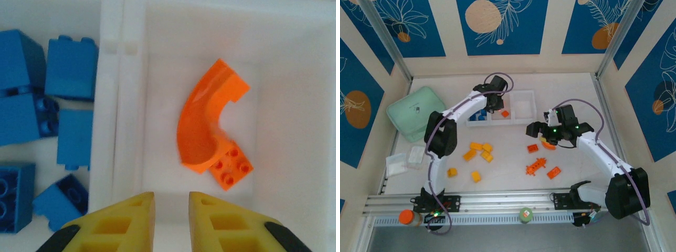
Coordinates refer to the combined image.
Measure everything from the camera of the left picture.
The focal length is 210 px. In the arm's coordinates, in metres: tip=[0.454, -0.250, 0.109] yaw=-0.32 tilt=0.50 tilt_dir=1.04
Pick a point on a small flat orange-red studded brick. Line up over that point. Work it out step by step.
Small flat orange-red studded brick: pixel (234, 168)
Where the gripper would land: (160, 171)
Gap right in the picture ≈ 0.062 m
Gap up in the picture ≈ 0.001 m
Picture right, in the arm's axes = (cos(yaw), sin(yaw)) = (cos(-0.32), sin(-0.32)) = (0.949, -0.315)
Picture up, in the arm's axes = (-sin(yaw), cos(yaw)) = (0.315, 0.949)
Move = gap right · picture right + gap up · picture up = 0.062 · (0.949, -0.315) + 0.001 · (0.315, 0.949) = (0.059, -0.019) m
Goal = tip + move = (0.454, -0.250) + (0.059, -0.019) = (0.513, -0.269) m
Length of the move = √(0.059² + (-0.019)²) = 0.062 m
Already lined up (within 0.02 m)? 0.062 ≥ 0.02, so no
